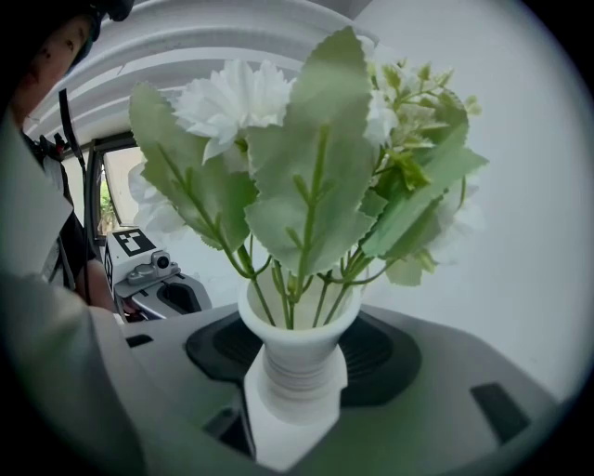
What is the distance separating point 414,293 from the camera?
271 millimetres

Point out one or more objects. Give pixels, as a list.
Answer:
- flowers (306,186)
- vase (296,349)

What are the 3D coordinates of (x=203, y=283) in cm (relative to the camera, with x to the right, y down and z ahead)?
(-55.4, 27.1, 69.7)

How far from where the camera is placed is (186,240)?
671mm

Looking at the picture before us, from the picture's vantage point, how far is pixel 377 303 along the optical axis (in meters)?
0.369

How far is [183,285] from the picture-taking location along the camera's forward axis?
0.495ft

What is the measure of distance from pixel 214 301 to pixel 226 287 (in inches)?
4.84

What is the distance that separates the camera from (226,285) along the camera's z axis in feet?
2.362

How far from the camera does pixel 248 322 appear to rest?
0.231 feet

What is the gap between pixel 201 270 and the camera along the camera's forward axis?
733 millimetres

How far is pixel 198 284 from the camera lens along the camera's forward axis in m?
0.175

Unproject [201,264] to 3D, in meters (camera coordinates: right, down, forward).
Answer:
(-0.580, 0.168, 0.727)
